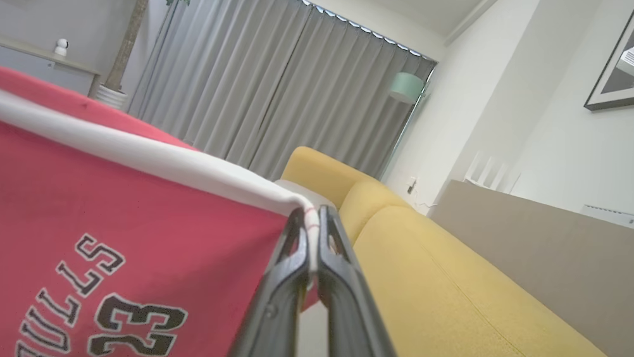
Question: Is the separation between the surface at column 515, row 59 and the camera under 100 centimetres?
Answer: No

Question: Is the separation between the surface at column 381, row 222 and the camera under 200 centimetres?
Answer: Yes

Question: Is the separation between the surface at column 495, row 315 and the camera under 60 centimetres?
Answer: Yes

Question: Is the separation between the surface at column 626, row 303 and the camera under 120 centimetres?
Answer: Yes

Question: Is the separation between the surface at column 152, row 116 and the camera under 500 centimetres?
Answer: Yes

